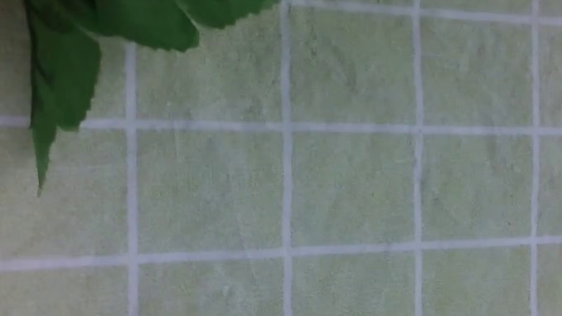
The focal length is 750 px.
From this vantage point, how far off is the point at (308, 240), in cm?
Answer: Looks like 23.6 cm.
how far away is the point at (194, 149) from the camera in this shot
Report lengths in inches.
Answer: Roughly 8.8 in.
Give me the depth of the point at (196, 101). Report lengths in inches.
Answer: It's about 8.9 in away.
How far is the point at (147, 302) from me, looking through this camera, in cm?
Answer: 21.9 cm, roughly.
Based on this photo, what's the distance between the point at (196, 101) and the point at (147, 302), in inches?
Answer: approx 2.4 in
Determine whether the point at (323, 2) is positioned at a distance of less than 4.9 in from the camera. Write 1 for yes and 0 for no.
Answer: 0
